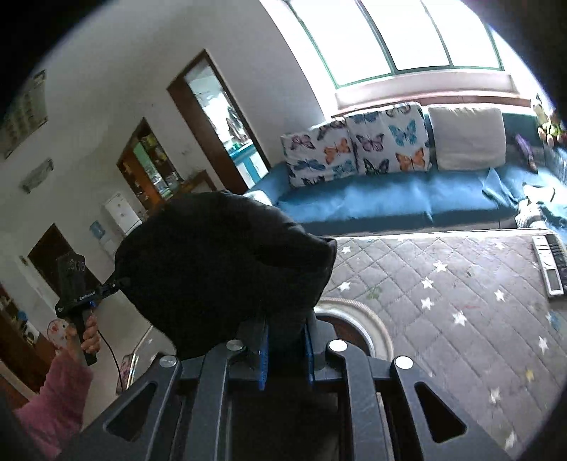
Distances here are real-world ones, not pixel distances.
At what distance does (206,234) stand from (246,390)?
8.5 cm

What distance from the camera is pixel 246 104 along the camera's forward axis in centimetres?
183.2

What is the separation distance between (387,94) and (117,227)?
195.04 inches

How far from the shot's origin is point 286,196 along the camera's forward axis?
5.851 feet

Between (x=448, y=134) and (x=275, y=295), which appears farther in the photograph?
(x=448, y=134)

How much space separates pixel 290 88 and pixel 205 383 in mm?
2108

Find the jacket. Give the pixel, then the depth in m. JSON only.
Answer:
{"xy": [220, 270], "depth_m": 0.115}

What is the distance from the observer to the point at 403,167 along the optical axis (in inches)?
53.35

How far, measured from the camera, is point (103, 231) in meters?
3.255

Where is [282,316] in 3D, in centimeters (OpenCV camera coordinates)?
(-0.1, 3.3, 9.6)

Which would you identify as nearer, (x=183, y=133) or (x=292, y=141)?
(x=292, y=141)

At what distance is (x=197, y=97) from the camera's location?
7.080 feet

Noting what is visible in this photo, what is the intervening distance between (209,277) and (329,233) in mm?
1188

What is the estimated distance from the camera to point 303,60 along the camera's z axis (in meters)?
1.459

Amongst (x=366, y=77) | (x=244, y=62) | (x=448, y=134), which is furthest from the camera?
(x=366, y=77)

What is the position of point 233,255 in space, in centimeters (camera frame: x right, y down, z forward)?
(-2.7, 0.6, 11.3)

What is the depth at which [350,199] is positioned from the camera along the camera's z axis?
4.337 ft

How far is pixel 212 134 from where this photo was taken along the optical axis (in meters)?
2.534
